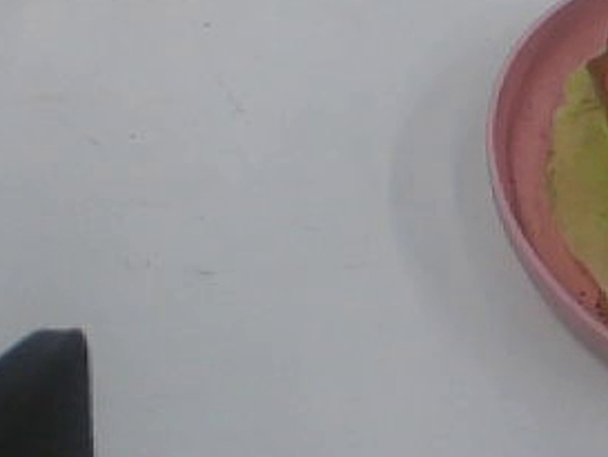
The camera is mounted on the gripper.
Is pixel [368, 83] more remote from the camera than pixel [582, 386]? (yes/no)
yes
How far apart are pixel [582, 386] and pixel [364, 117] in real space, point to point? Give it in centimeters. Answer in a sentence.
The distance is about 14.7 cm.
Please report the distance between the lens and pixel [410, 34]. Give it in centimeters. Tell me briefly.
Roughly 49.2 cm.
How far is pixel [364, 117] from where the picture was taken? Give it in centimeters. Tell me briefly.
About 46.6 cm from the camera.
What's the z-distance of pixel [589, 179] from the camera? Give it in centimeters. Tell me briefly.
40.7 cm, roughly.
